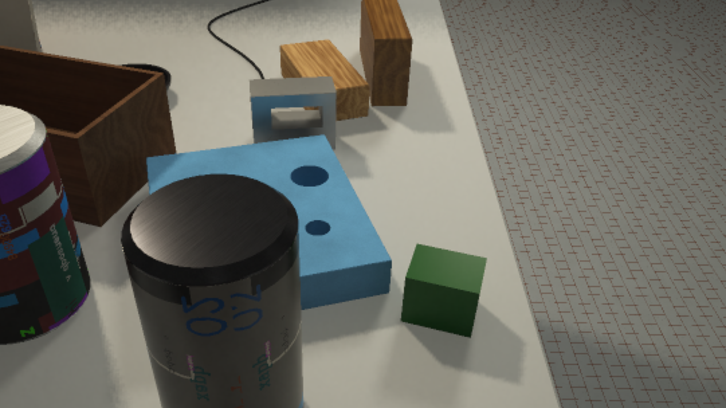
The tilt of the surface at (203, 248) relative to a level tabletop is 0°.
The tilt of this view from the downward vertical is 54°.
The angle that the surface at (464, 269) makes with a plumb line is 90°.
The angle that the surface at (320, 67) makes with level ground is 0°.
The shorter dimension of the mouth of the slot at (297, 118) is 1.8 cm.
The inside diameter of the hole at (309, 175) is 2.6 cm.
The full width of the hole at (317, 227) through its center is 1.6 cm.
